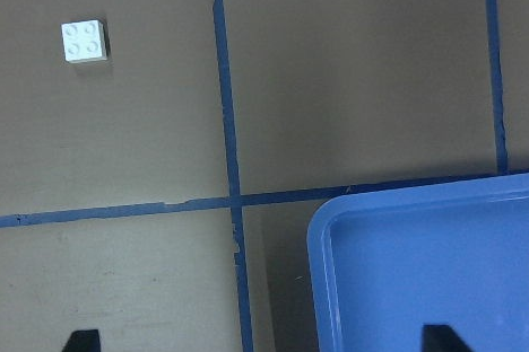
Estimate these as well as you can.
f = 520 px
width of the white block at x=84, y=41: 36mm.
